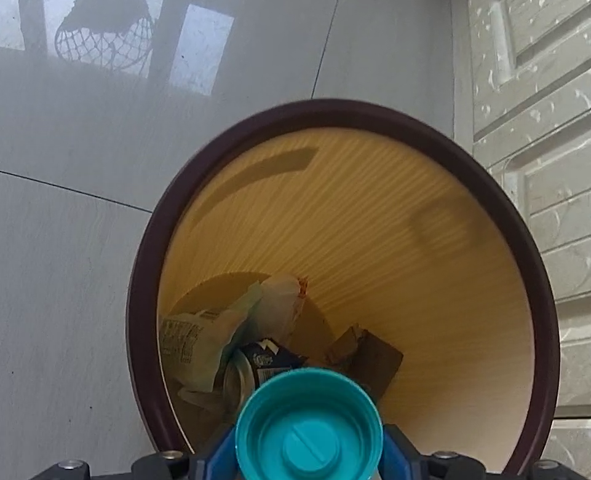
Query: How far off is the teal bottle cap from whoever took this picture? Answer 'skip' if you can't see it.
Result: 138 millimetres.
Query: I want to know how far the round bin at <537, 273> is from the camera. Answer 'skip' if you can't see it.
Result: 262 millimetres.
